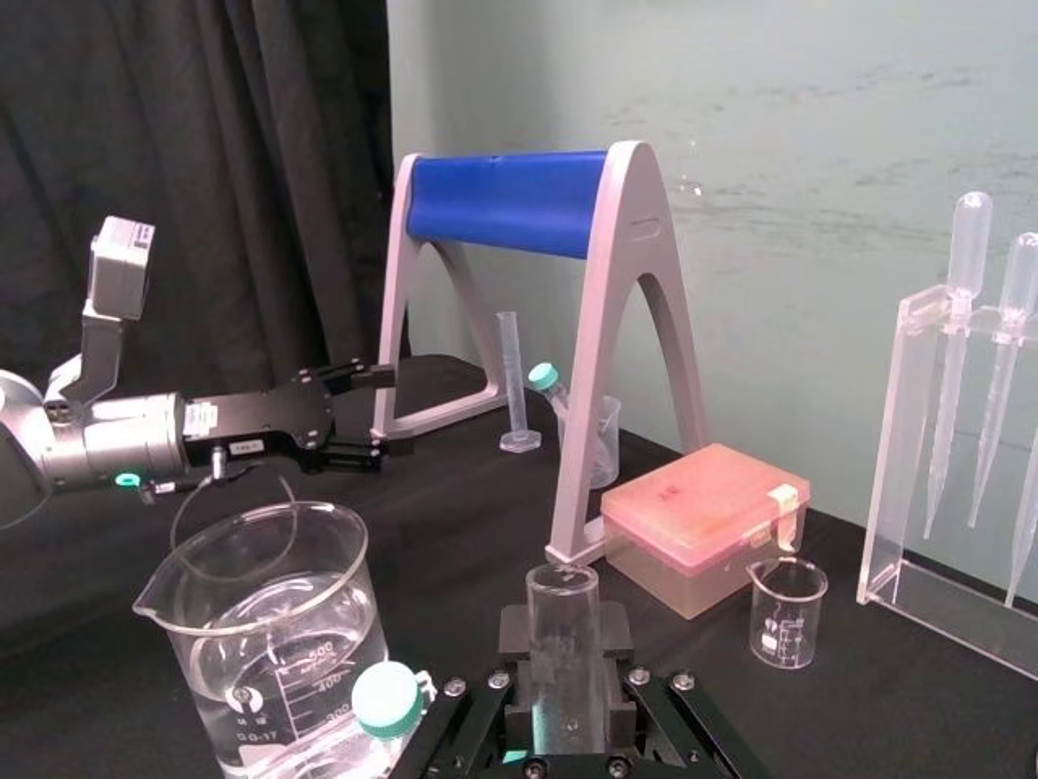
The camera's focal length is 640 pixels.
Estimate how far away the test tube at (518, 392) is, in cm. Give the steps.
Actual size ~ 11.4 cm
Edges: (517, 334), (520, 451)
Size in the image = sqrt((520 - 517)**2 + (451 - 334)**2) = 117 px
Depth = focal length * actual size / size in the image = 640 * 11.4 / 117 = 62.4 cm
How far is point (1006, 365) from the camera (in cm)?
31.2
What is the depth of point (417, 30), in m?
1.22
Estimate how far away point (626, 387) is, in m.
1.02
